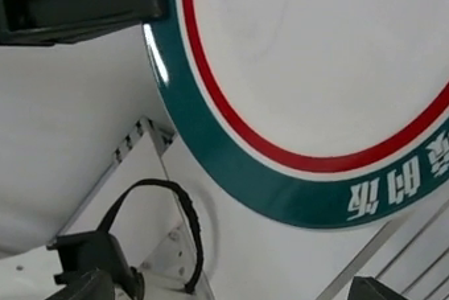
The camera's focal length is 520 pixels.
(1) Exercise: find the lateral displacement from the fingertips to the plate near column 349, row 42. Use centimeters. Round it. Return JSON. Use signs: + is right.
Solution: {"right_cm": 4}
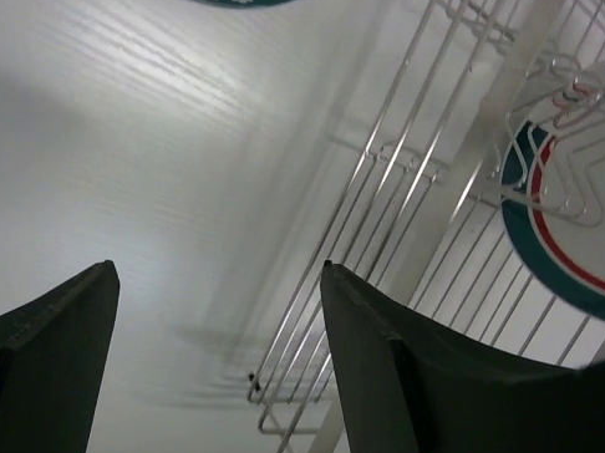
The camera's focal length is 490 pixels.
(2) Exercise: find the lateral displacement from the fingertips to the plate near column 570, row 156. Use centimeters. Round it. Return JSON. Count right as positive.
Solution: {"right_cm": 26}
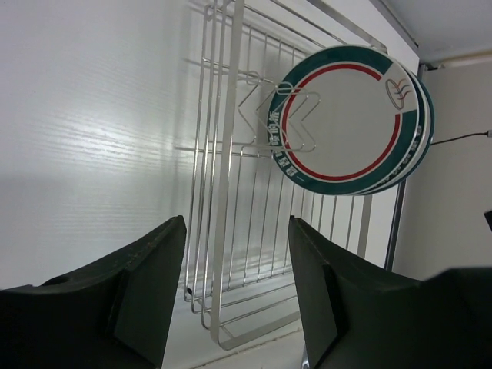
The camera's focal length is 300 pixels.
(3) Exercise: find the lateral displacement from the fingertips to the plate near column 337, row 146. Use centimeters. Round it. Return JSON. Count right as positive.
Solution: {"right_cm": 13}
